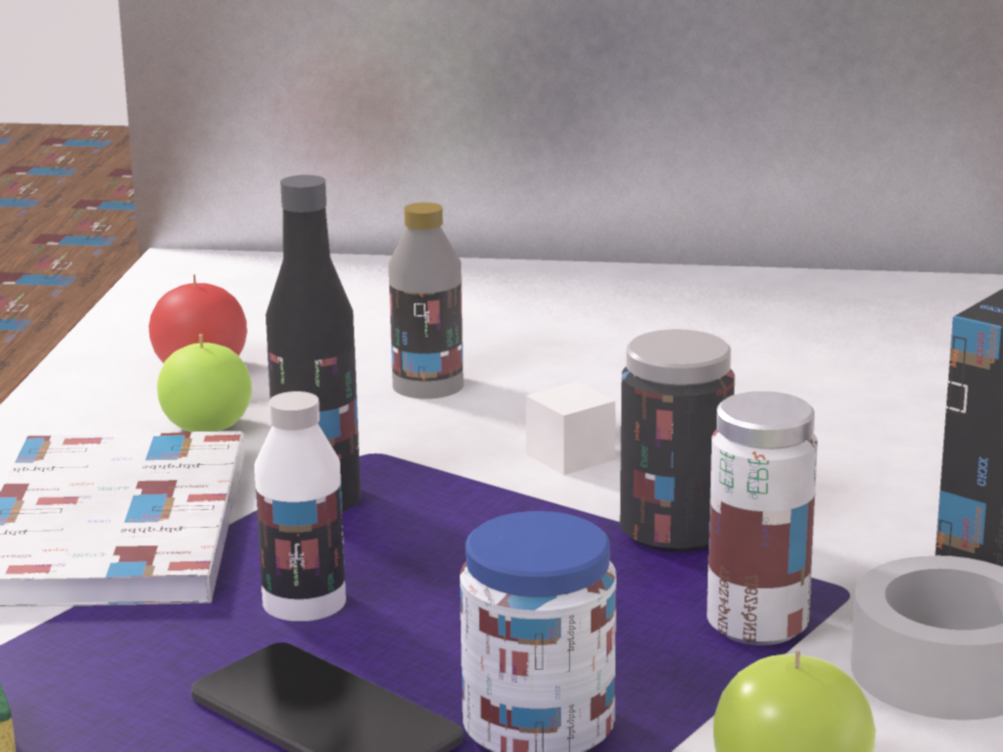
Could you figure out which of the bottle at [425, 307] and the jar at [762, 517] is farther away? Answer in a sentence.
Comparing how far the bottle at [425, 307] and the jar at [762, 517] are from the camera, the farther is the bottle.

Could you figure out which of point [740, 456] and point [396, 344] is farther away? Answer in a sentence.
Comparing how far point [740, 456] and point [396, 344] are from the camera, the farther is point [396, 344].

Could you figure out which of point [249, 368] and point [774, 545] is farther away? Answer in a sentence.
Comparing how far point [249, 368] and point [774, 545] are from the camera, the farther is point [249, 368].

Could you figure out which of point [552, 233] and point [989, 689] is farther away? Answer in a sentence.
Comparing how far point [552, 233] and point [989, 689] are from the camera, the farther is point [552, 233].

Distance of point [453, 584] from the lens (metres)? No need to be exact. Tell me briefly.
The range from the camera to point [453, 584] is 1.3m.

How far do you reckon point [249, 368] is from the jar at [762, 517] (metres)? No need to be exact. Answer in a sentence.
The jar at [762, 517] lies at a distance from point [249, 368] of about 0.6m.

